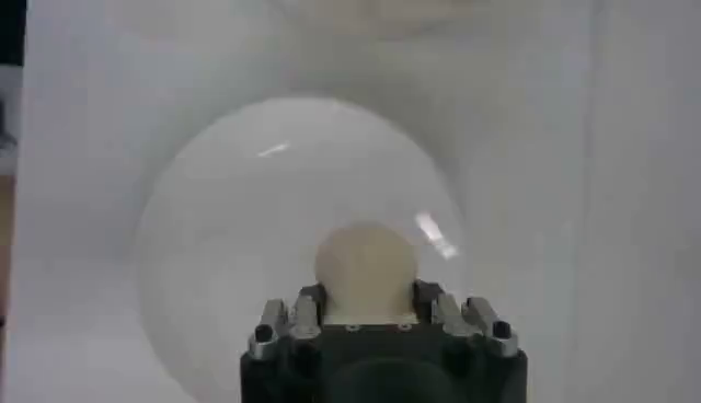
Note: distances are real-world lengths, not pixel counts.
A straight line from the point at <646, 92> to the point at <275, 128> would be 480 millimetres long.
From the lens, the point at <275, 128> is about 333 millimetres away.
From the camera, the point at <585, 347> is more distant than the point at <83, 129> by 128 millimetres.
